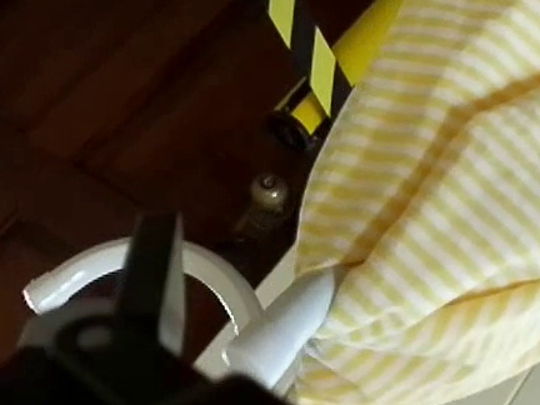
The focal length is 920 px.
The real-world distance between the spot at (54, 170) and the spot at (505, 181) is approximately 4 feet.
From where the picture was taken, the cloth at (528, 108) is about 1 foot away.
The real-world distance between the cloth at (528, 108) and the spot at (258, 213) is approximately 3 feet.
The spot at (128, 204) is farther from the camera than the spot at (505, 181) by 3 feet.
